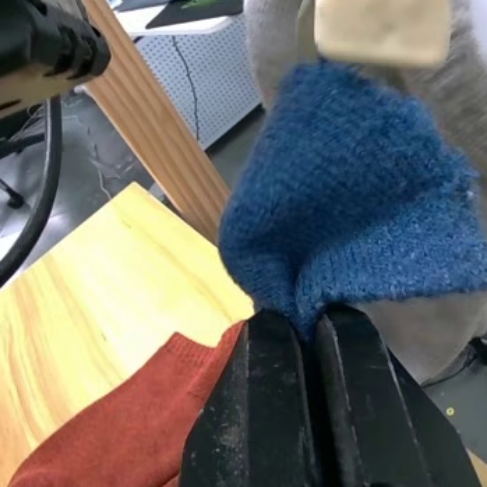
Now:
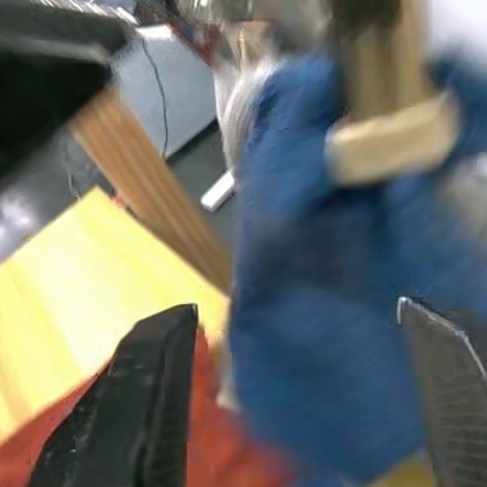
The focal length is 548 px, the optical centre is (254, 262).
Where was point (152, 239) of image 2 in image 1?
[193, 233]
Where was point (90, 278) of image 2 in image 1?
[129, 274]
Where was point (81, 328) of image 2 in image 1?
[121, 325]
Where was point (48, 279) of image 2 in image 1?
[86, 275]
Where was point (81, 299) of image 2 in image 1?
[121, 295]
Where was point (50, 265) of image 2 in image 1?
[88, 261]
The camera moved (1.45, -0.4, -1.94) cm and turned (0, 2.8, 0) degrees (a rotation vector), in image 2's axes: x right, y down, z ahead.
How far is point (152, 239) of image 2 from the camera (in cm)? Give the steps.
Match in image 1: (193, 233)
Lens distortion: small
Without the rotation = (193, 233) rotated by (0, -2.8, 0) degrees = (166, 233)
Parallax in x = 166 - 152 = 14 px
Pixels from centre = 166 - 254 = -88 px
Depth = (focal length * move right - pixels from centre * move ahead) / parallax = (548 * 1.45 - (-88) * (-1.94)) / 14 = (794.6 - 170.72) / 14 = 623.88 / 14 = 44.6 cm
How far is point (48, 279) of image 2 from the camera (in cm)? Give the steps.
Match in image 1: (86, 275)
Lens distortion: small
Without the rotation = (86, 275) rotated by (0, -2.8, 0) degrees = (56, 275)
Parallax in x = 56 - 48 = 8 px, too small to triangulate
Depth by eye: about 48.2 cm
